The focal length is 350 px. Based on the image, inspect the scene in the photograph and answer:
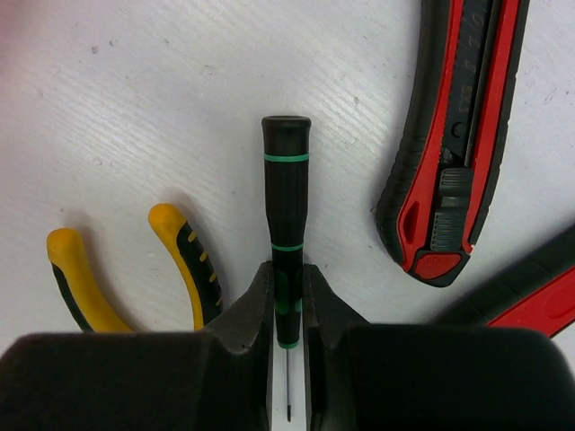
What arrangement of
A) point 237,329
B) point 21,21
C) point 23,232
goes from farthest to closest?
point 23,232 → point 21,21 → point 237,329

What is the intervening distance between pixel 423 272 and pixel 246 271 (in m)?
0.072

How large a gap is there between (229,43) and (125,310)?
0.383 feet

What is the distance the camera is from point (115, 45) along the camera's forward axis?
0.396ft

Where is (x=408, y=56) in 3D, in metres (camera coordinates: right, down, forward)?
(0.042, -0.059, 0.128)

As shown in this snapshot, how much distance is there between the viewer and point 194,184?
137 millimetres

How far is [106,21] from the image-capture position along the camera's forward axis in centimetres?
11.8

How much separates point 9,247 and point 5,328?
39 mm

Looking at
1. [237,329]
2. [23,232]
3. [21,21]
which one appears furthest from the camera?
[23,232]

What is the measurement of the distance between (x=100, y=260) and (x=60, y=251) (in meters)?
0.018

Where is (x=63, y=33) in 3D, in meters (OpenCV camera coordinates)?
(-0.078, -0.063, 0.118)

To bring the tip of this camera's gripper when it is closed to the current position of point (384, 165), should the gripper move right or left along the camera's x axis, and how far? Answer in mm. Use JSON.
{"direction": "right", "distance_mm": 39}

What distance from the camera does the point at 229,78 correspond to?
0.414 feet

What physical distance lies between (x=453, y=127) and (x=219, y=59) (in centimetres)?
8.5

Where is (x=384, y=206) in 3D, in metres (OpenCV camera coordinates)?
(0.035, -0.005, 0.135)

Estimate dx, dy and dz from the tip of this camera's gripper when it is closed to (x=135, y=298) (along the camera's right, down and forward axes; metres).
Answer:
(-0.065, 0.011, 0.002)

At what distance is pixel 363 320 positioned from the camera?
86 millimetres

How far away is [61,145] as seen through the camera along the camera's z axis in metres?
0.130

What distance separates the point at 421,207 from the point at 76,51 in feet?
0.436

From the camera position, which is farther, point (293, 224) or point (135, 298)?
point (135, 298)

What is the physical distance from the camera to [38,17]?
117 mm

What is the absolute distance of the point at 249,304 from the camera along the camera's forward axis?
97 mm

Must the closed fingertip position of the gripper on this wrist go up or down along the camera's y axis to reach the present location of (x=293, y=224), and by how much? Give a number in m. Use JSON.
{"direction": "up", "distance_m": 0.021}

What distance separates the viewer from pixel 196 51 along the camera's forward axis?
0.123 metres

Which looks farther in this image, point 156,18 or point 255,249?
point 255,249

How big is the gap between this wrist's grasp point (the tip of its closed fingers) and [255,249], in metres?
0.017
